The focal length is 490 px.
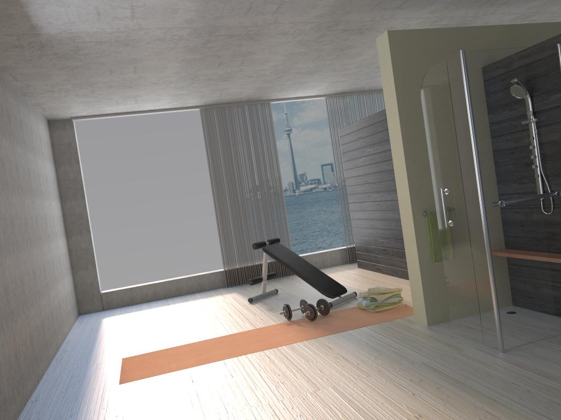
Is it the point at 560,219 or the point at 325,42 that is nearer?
the point at 560,219

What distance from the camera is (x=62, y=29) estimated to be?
3672 mm

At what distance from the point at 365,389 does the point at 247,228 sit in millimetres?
4617

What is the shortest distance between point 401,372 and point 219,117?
512cm

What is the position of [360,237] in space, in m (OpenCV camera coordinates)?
(1.19, 0.41, 7.20)

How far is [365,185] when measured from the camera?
6.81 m

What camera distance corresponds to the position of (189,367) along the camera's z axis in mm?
3959

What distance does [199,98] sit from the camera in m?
6.70

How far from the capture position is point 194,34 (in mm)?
4188

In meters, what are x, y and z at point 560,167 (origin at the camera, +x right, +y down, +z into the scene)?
(1.99, -0.31, 3.46)

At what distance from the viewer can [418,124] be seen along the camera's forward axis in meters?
4.11

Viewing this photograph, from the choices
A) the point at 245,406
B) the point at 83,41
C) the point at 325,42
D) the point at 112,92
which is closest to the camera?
the point at 245,406

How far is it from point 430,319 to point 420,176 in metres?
1.22

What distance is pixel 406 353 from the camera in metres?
3.57

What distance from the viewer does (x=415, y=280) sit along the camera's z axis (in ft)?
13.8

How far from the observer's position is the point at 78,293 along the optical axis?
22.5ft

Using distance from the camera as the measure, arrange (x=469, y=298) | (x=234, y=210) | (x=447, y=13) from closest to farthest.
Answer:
1. (x=469, y=298)
2. (x=447, y=13)
3. (x=234, y=210)

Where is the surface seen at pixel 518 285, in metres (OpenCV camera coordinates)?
(1.64, 0.52, 3.36)

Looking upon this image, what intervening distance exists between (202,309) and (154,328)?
2.56 ft

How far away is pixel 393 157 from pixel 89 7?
265cm

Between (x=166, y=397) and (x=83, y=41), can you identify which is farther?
(x=83, y=41)

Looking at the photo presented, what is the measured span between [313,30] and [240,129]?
306cm

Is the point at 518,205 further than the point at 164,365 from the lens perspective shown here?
No
